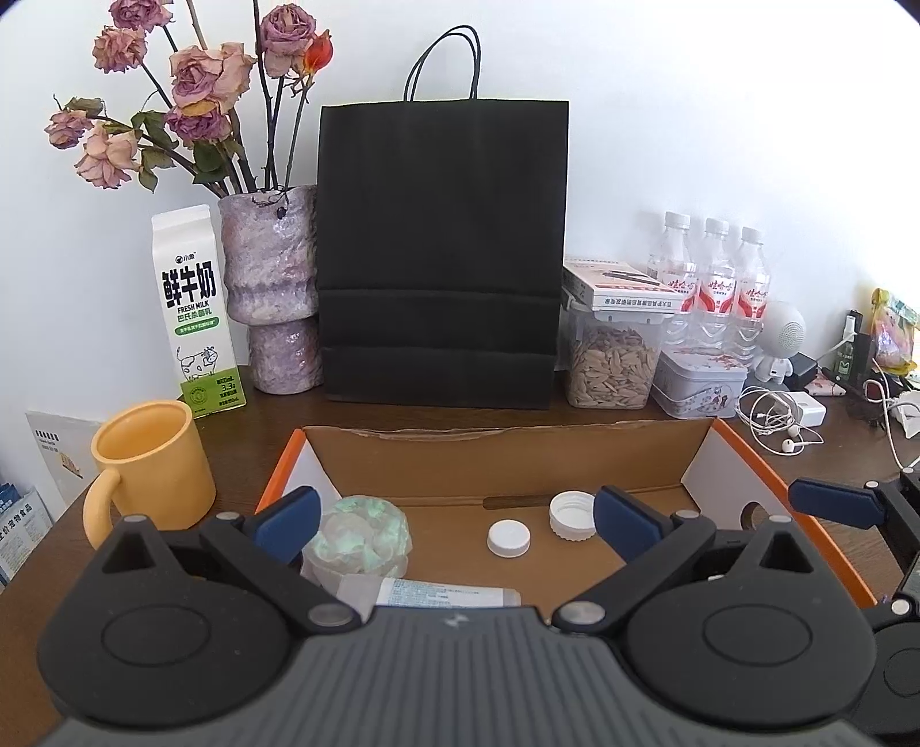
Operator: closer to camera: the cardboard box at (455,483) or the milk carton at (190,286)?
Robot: The cardboard box
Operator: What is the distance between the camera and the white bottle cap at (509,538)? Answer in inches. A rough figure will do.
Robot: 11 inches
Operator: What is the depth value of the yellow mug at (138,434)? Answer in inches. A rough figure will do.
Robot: 12 inches
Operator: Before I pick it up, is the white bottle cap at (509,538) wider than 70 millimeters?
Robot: No
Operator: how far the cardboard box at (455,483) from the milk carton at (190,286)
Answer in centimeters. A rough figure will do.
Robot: 34 centimeters
